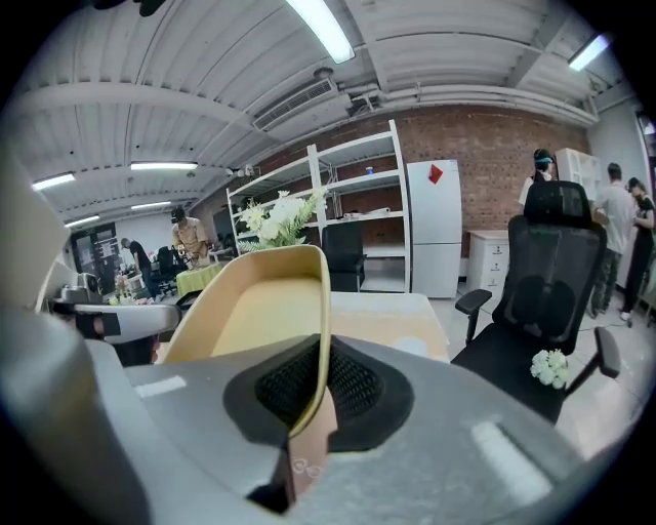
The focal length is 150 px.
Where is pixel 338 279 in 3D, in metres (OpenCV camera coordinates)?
(0.127, 0.200, 1.532)

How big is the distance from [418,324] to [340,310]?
19.3 cm

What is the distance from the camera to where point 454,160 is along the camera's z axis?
3.529 ft

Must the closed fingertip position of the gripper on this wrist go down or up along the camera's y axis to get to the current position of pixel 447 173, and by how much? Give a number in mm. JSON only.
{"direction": "up", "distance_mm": 876}

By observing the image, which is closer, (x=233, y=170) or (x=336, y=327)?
(x=336, y=327)

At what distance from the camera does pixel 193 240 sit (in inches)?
70.23

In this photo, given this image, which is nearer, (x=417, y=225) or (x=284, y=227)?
(x=284, y=227)

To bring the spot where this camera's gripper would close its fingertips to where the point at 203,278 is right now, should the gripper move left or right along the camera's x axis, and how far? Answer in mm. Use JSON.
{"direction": "left", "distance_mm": 1438}

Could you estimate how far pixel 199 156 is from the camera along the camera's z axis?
6.713 feet

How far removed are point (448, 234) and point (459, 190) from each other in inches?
17.75

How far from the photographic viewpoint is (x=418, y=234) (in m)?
1.443

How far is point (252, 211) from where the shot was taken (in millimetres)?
299

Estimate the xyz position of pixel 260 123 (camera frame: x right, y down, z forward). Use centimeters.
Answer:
(-92.9, -194.0, 168.8)

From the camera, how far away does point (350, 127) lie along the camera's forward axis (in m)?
1.892

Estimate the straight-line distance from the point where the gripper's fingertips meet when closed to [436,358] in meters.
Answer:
0.244

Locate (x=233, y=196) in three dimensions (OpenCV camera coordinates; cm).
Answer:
(-192.3, -130.7, 280.0)

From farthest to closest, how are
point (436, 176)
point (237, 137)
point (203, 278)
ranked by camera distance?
1. point (237, 137)
2. point (203, 278)
3. point (436, 176)

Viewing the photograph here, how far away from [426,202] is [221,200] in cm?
463.7

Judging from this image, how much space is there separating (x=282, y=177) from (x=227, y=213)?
1.725m

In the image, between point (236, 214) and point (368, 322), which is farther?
point (236, 214)

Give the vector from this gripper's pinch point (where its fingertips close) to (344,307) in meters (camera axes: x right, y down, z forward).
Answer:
(0.058, 0.077, 0.303)

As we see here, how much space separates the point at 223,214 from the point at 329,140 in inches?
108.18

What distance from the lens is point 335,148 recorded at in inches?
60.47

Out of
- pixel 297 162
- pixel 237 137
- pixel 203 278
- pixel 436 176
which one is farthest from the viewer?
pixel 237 137

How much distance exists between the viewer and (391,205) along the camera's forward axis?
1.978 metres

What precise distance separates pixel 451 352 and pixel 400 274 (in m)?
1.218

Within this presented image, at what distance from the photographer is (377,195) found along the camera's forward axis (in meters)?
2.022
